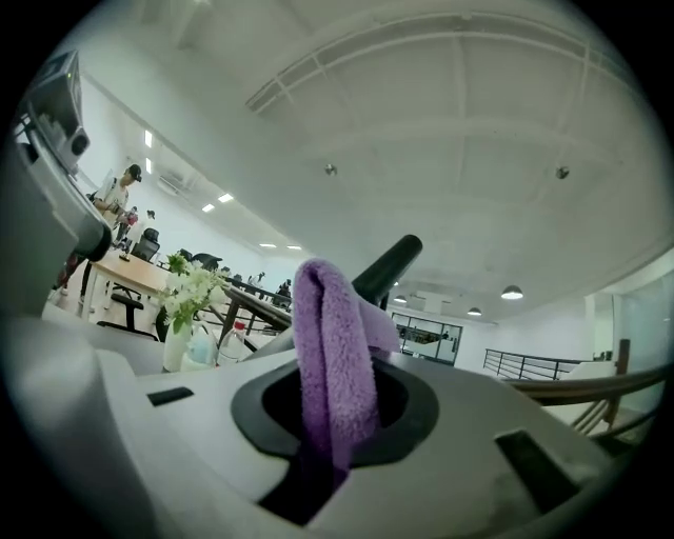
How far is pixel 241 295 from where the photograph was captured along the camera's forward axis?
0.852m

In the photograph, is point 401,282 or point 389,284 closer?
point 389,284

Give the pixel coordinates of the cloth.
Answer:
(332, 359)

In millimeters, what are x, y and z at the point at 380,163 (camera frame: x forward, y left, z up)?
(2372, -717, 1742)

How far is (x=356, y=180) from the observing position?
9.291 ft

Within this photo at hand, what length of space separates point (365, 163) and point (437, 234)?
7.592 ft

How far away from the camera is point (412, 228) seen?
11.536ft

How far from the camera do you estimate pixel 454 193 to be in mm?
2329

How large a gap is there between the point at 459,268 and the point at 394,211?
282.6 cm

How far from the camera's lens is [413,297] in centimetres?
582.8

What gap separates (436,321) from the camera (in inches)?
232.39

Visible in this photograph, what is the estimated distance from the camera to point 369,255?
16.484 feet

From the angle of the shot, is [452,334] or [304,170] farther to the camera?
[452,334]

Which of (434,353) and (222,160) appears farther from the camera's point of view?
(434,353)

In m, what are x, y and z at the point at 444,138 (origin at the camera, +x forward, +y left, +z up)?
(1.607, -1.500, 1.799)

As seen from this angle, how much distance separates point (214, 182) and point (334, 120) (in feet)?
6.583

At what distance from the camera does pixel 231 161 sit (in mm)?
1815

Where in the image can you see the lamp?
(512, 294)

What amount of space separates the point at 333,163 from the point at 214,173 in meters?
1.980
